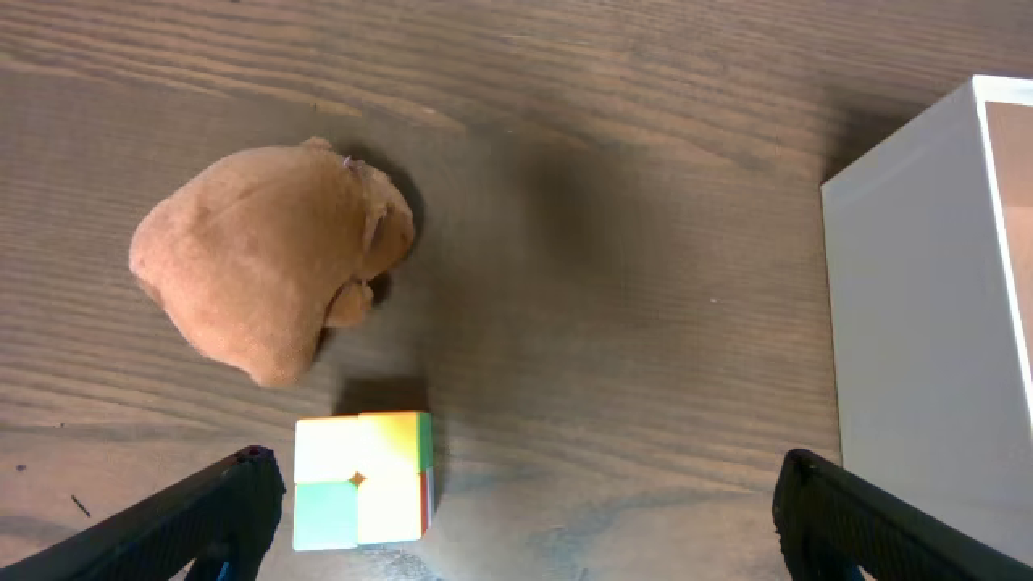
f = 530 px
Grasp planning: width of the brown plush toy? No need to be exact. 99 millimeters.
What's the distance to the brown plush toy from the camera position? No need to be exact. 195 millimeters.
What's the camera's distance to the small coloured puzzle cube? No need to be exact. 206 millimeters.
